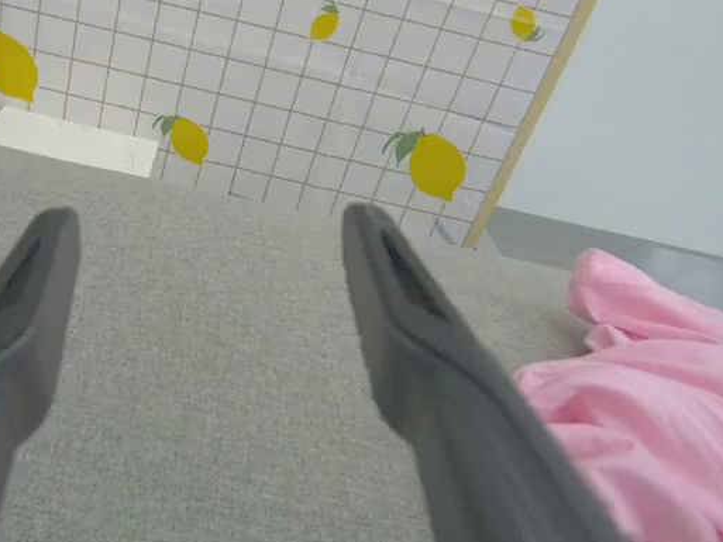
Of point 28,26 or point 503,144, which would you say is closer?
point 28,26

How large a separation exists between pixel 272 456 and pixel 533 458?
196mm

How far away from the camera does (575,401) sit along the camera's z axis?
29.5 cm

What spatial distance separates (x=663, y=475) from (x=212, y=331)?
174 mm

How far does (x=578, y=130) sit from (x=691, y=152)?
0.188m

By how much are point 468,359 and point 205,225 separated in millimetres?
310

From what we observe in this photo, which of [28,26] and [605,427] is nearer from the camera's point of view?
[605,427]

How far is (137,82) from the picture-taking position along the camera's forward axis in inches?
33.44

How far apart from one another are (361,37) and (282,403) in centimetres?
66.9

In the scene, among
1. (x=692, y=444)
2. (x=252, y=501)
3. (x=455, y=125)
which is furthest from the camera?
(x=455, y=125)

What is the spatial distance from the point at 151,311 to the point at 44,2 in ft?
2.141

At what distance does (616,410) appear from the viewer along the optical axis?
29.1 cm

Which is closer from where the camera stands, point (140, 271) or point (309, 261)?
point (140, 271)

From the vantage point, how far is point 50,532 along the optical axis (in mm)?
209

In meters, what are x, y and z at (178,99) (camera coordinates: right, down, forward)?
(-0.237, -0.227, 0.872)

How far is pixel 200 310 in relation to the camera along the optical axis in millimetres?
318

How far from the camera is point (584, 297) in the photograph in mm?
409

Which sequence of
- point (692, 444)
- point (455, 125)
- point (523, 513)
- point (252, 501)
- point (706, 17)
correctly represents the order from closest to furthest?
point (523, 513) < point (252, 501) < point (692, 444) < point (455, 125) < point (706, 17)

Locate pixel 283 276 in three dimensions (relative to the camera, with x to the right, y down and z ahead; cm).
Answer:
(-4.1, 0.3, 36.9)

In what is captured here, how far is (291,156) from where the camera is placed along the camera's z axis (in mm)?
946

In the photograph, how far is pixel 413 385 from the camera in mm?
97

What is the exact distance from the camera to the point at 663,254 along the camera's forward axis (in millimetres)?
1347

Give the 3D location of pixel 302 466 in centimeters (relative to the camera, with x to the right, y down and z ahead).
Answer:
(-2.3, 7.2, 26.9)
